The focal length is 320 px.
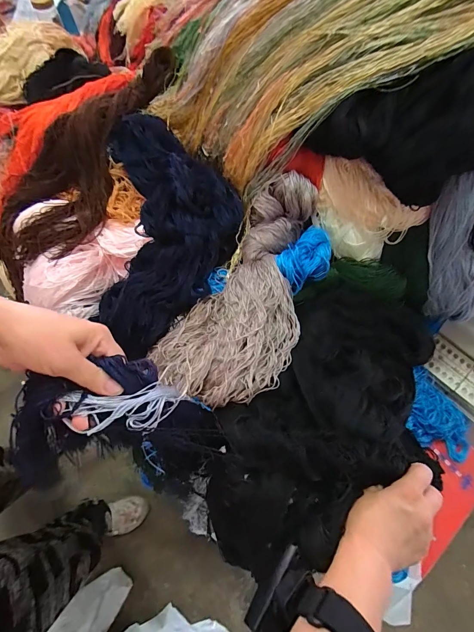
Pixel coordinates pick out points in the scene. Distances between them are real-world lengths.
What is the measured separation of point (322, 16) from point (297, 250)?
248 mm

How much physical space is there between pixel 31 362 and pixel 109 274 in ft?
1.048

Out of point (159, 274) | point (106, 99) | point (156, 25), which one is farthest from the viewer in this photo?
point (156, 25)

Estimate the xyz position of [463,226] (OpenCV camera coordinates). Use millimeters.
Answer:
(253, -100, 357)

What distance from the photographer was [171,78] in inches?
20.44

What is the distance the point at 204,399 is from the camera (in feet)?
1.158

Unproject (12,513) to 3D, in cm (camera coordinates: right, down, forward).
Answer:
(-63.8, 56.0, 90.5)

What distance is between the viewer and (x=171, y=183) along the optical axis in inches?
17.77

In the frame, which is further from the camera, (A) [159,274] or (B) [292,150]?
(A) [159,274]

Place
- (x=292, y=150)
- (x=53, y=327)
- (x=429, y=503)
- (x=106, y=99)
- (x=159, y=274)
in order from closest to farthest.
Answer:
(x=53, y=327)
(x=429, y=503)
(x=292, y=150)
(x=159, y=274)
(x=106, y=99)

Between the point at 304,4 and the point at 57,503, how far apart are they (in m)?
1.222

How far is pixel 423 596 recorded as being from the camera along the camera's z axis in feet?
3.167

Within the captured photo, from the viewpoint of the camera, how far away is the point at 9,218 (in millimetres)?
517

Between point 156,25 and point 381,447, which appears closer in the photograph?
point 381,447

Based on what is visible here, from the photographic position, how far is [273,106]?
1.262 ft

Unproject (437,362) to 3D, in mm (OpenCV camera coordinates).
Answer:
(355, 82, 565)

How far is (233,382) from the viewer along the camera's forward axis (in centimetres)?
34.4

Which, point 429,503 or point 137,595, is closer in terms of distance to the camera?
point 429,503

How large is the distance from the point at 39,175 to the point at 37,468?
3.027 ft

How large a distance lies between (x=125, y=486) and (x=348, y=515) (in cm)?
89.5

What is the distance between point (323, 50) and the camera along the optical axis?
34.4 cm

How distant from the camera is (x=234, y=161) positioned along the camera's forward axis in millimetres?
445

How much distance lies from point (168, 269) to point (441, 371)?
495 millimetres
